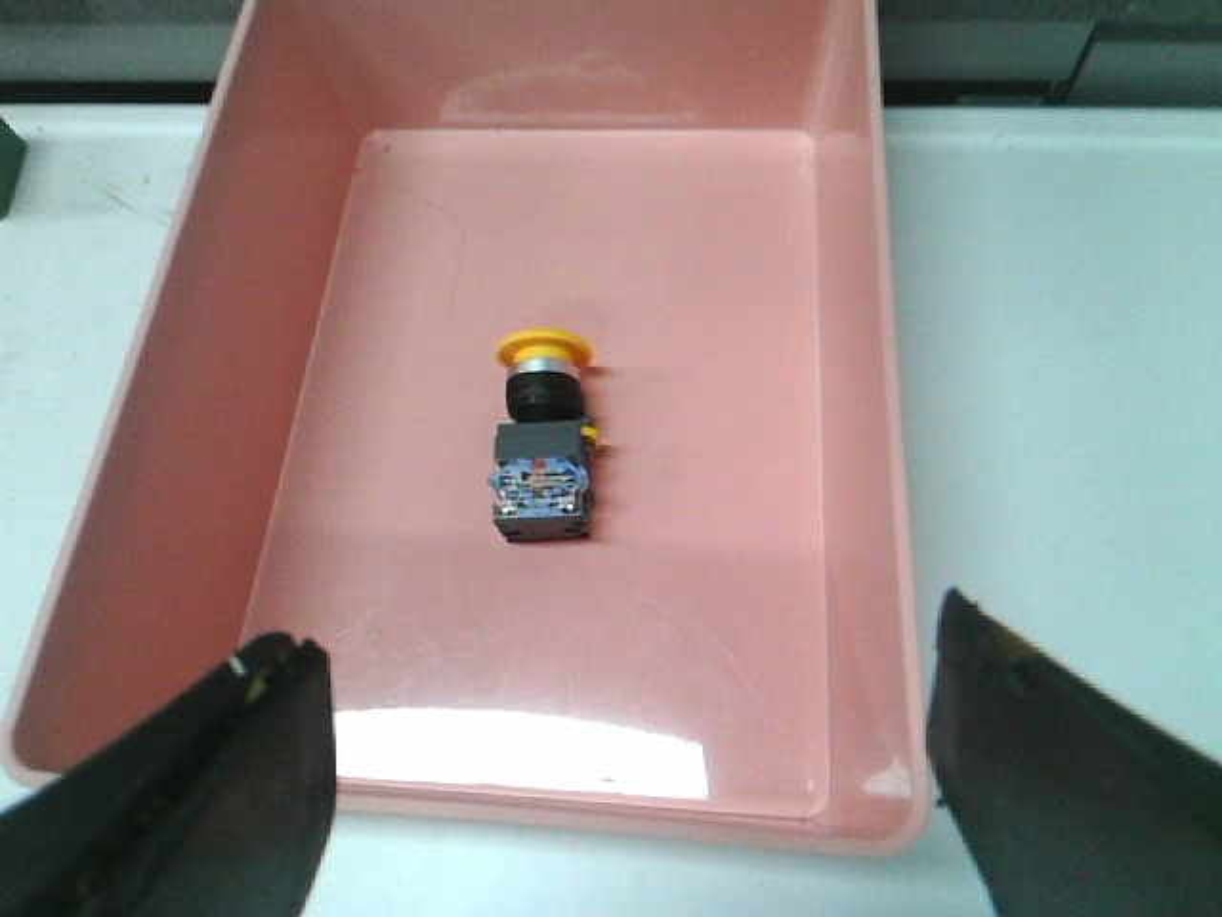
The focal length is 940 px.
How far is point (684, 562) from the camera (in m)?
0.35
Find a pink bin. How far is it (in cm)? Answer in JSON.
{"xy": [434, 176], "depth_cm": 44.3}
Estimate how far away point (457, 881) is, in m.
0.32
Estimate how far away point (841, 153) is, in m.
0.37
